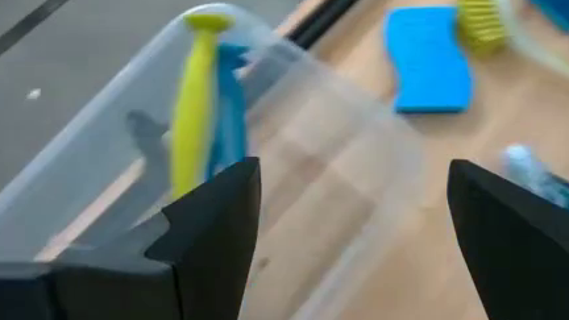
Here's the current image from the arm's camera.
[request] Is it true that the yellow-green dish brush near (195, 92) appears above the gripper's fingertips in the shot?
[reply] Yes.
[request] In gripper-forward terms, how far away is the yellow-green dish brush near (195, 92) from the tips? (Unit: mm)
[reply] 140 millimeters.
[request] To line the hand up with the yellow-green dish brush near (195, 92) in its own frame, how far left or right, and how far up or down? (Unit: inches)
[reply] Left 3.3 inches, down 0.8 inches.
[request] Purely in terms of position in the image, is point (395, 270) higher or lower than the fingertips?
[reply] Lower.
